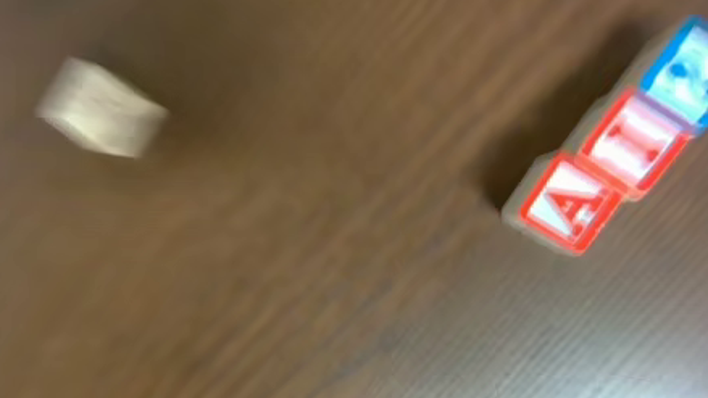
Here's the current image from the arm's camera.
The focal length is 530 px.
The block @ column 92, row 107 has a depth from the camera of 9.2 in.
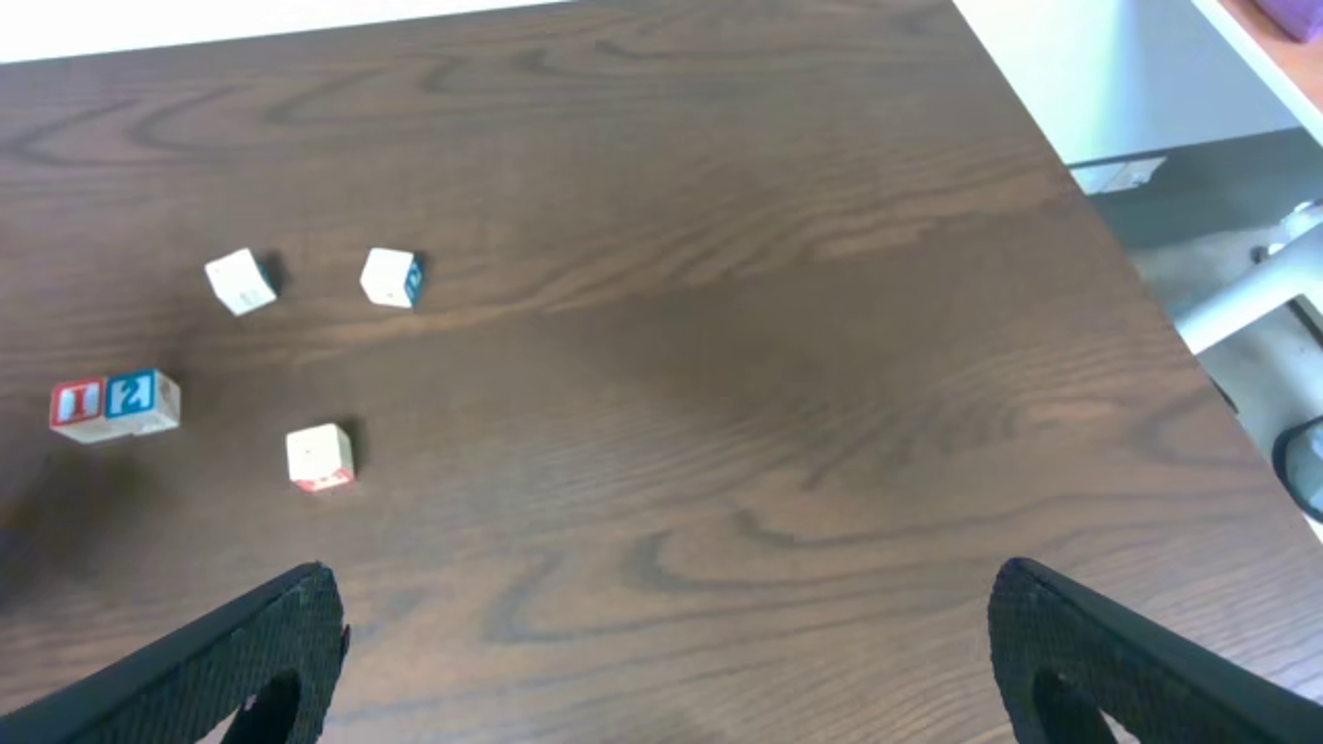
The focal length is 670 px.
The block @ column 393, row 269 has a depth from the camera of 18.9 in.
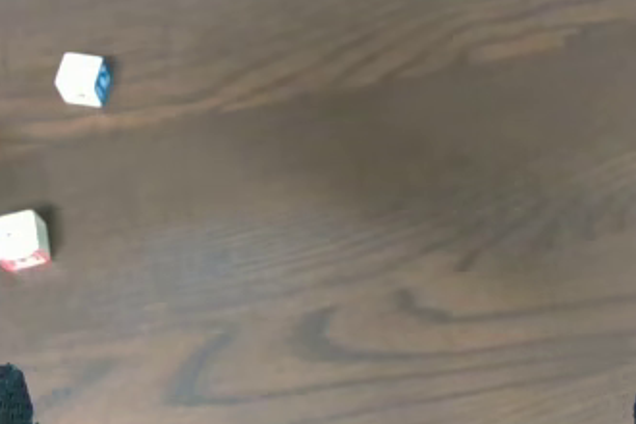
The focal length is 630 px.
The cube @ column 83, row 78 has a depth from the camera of 19.4 in.
